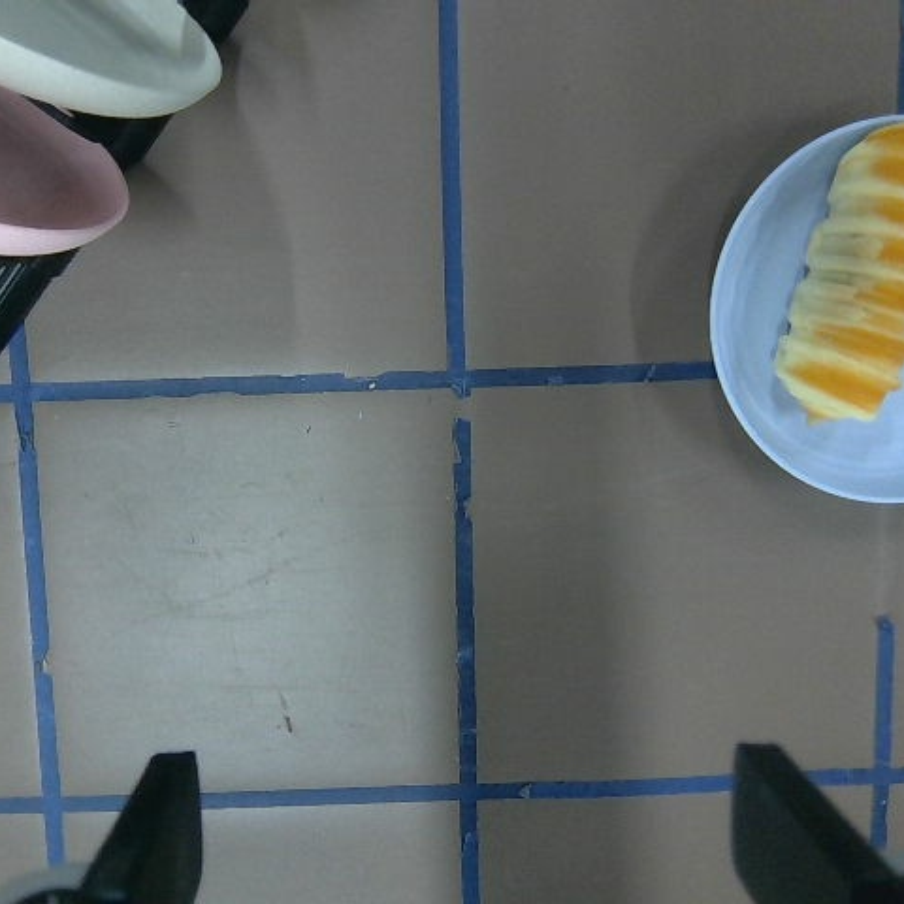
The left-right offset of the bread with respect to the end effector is 228 millimeters right.
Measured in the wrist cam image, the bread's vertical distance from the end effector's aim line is 132 millimeters up.
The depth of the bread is 428 millimeters.
